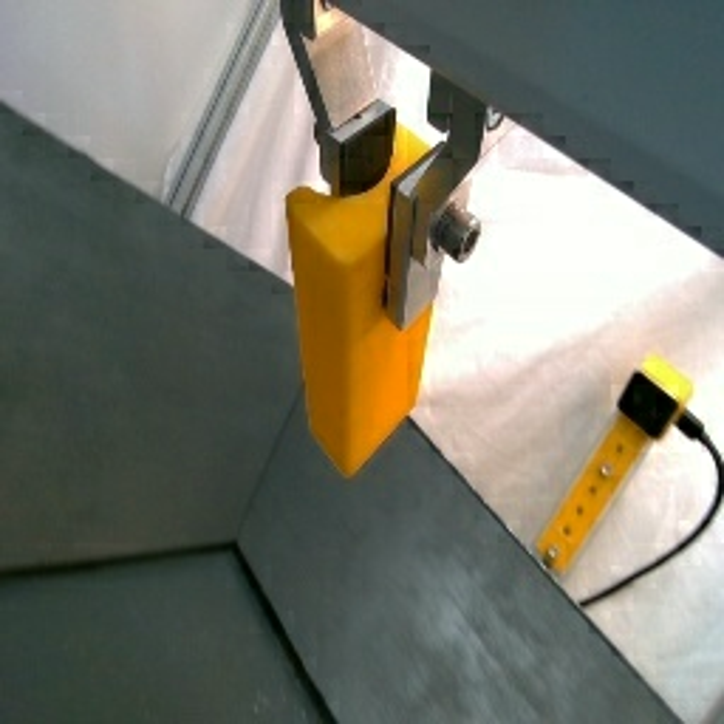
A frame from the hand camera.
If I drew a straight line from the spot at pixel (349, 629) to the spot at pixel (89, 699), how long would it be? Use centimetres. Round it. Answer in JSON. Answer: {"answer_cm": 18}
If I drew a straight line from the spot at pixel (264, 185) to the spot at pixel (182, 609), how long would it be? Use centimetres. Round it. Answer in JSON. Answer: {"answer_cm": 60}
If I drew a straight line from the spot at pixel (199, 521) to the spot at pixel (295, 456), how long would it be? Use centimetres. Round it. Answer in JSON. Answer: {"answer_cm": 11}
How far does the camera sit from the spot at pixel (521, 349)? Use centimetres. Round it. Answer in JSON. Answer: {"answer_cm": 50}
